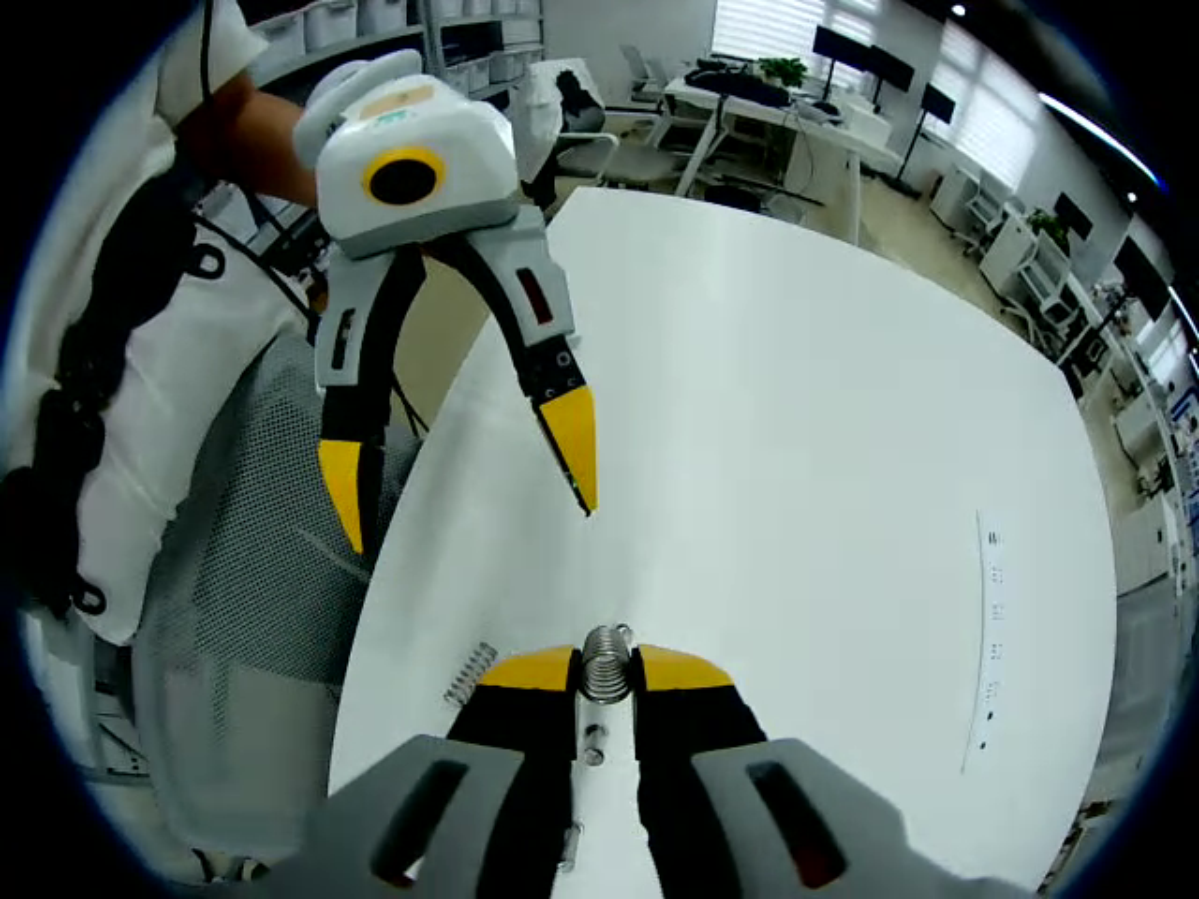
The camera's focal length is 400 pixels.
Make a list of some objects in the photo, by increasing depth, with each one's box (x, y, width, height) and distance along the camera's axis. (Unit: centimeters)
1. white office desk: [330, 189, 785, 708], 32.7 cm
2. white office chair: [513, 58, 171, 131], 137.6 cm
3. gray mesh chair: [528, 60, 156, 129], 137.6 cm

